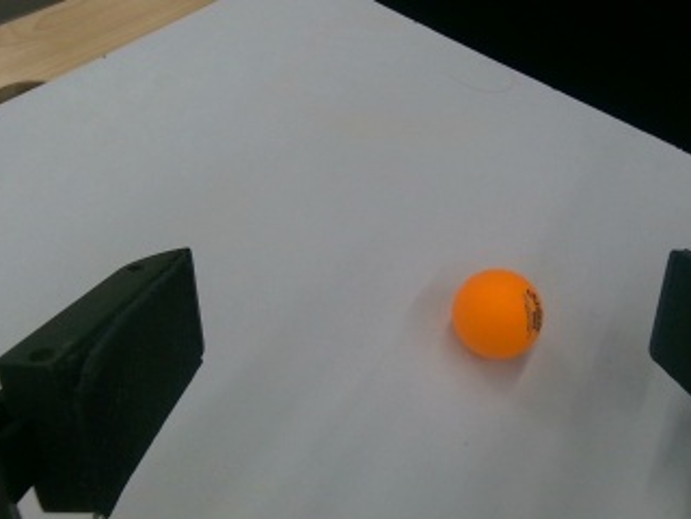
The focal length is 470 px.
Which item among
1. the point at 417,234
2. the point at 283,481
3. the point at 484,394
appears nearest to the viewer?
the point at 283,481

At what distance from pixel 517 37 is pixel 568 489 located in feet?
1.18

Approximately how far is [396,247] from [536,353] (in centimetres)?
8.8

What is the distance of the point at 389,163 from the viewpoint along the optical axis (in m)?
0.28

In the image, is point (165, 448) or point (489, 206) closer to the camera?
point (165, 448)

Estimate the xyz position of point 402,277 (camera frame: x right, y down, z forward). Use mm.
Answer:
(30, 9, 238)

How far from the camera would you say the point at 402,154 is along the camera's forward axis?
28.9 centimetres

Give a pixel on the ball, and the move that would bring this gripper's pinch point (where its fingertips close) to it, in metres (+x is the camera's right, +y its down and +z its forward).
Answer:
[497, 314], offset (0.047, 0.021, 0.081)

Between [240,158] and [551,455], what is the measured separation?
21.9cm

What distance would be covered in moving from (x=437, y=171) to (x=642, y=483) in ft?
0.62

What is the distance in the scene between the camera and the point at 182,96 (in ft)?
0.97

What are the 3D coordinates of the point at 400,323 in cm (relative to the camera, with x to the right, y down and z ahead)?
(2.7, 3.0, 22.3)

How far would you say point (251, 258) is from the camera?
9.28 inches

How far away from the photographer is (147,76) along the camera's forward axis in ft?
1.00

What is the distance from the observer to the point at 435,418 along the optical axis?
0.655 feet

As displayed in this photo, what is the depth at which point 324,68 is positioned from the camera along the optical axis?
0.33 meters

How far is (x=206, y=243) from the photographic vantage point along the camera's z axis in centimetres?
23.8

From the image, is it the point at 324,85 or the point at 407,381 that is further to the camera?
the point at 324,85
